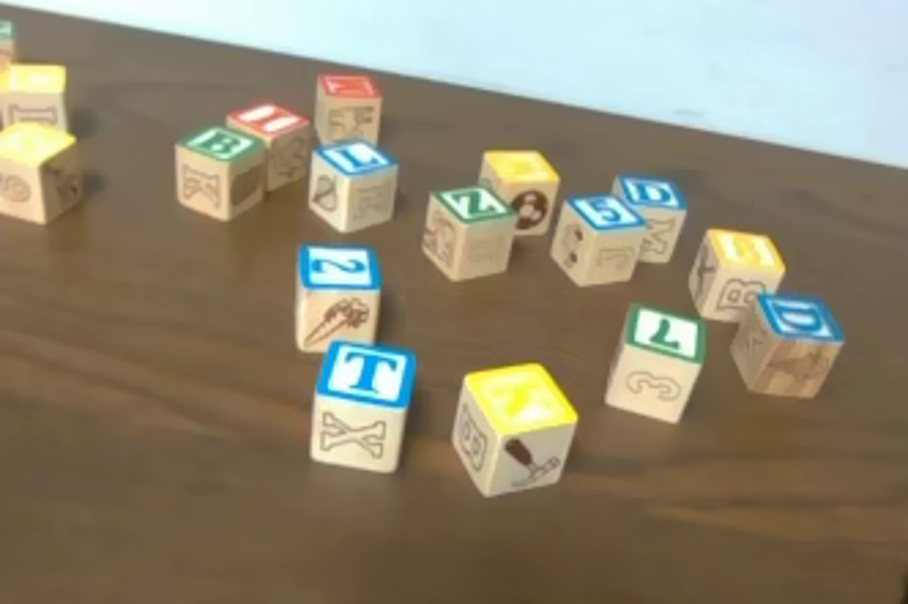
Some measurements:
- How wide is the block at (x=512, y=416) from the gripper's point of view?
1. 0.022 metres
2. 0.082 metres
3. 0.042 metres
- 3
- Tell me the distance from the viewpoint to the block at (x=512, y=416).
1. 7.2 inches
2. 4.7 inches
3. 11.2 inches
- 3
